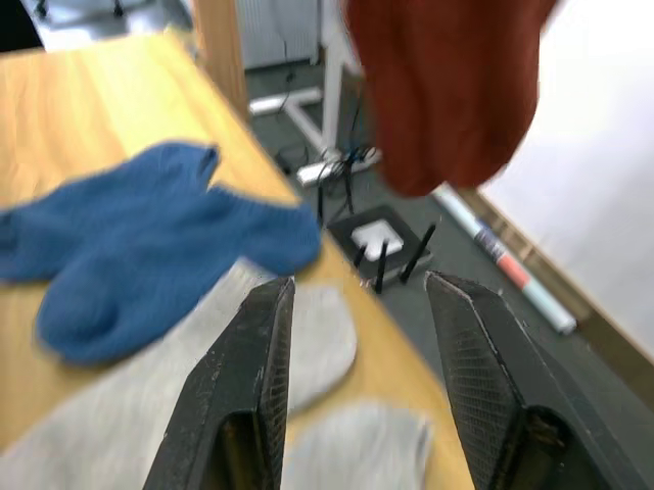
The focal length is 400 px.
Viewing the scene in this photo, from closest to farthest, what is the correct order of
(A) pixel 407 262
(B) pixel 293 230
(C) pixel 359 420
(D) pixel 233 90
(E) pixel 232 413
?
1. (E) pixel 232 413
2. (C) pixel 359 420
3. (B) pixel 293 230
4. (D) pixel 233 90
5. (A) pixel 407 262

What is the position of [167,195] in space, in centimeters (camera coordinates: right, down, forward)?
(-12.1, -3.7, 29.6)

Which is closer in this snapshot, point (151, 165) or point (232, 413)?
point (232, 413)

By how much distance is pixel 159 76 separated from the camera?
42.0 centimetres

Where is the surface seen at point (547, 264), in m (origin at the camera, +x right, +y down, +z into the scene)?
(0.572, 0.054, 1.023)

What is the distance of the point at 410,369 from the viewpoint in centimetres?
22.0

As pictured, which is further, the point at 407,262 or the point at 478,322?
the point at 407,262

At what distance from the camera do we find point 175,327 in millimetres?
226

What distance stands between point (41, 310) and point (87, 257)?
4.0 centimetres

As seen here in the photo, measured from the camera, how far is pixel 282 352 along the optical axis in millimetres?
79

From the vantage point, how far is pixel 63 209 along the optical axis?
11.01 inches

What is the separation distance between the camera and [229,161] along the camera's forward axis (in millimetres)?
332

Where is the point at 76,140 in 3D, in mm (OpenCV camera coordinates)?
(-230, -95, 357)

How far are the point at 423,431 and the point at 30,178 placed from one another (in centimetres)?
34.7

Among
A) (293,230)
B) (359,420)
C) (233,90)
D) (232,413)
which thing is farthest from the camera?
(233,90)

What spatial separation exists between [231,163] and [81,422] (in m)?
0.212

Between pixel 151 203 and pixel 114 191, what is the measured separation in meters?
0.034

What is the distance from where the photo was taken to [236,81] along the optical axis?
47.5 centimetres

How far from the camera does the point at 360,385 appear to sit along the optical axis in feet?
0.708

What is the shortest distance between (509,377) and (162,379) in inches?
7.65

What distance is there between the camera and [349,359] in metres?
0.217

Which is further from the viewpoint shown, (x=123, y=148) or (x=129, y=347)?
(x=123, y=148)

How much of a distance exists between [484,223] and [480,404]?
3.975 ft
